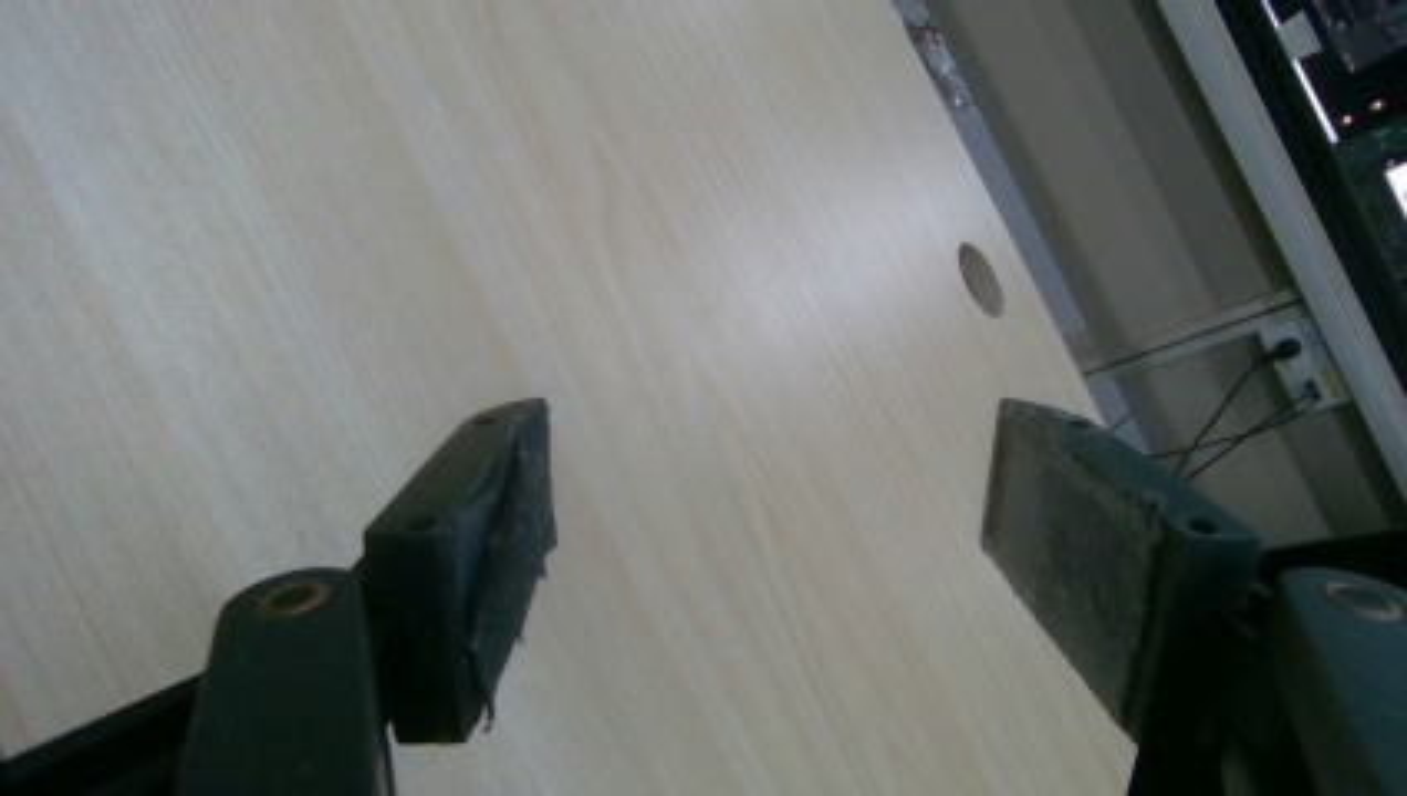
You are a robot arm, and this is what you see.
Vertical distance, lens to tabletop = 17.1 cm
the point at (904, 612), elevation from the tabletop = 0.0 cm
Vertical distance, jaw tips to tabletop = 9.8 cm
